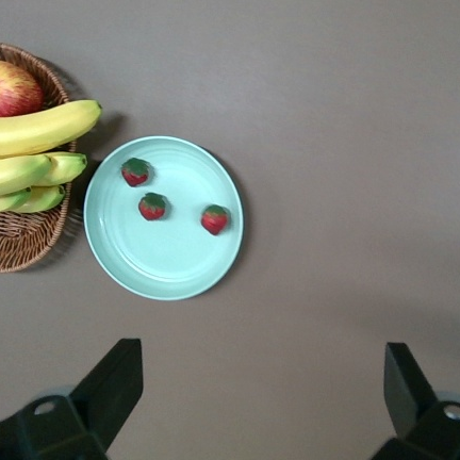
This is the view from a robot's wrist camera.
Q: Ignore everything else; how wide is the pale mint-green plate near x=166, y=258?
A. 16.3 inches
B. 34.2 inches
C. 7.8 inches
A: C
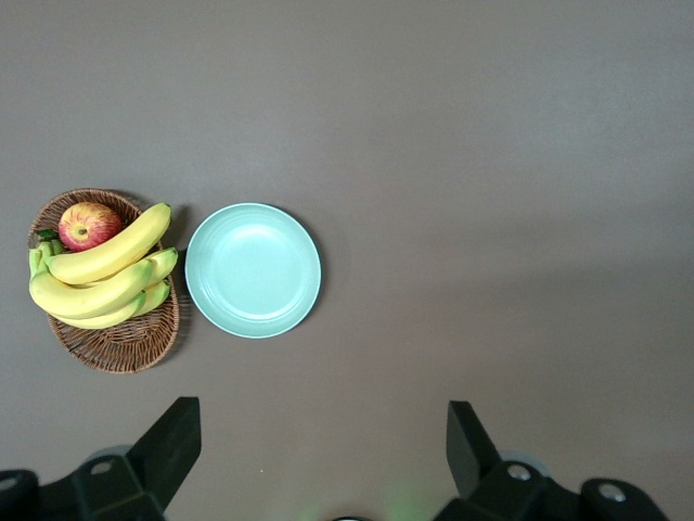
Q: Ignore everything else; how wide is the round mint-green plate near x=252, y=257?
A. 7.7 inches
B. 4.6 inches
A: A
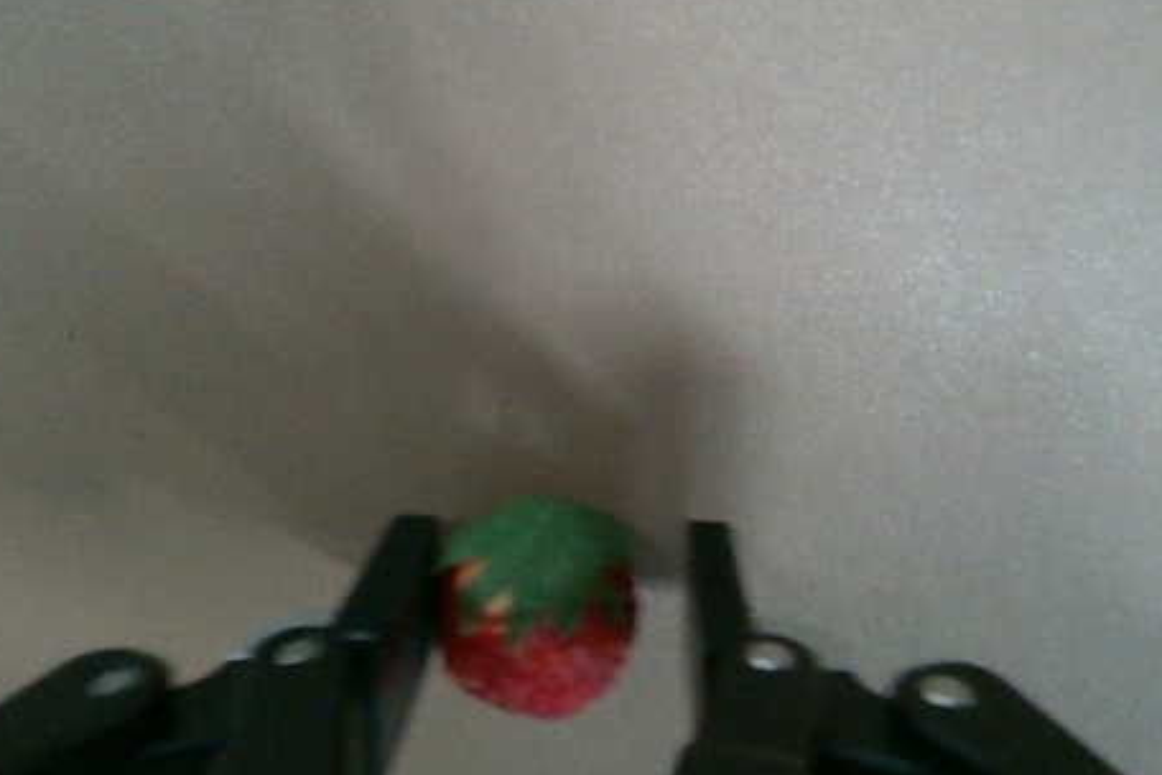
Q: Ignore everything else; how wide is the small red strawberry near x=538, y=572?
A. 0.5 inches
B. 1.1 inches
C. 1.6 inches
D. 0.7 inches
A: B
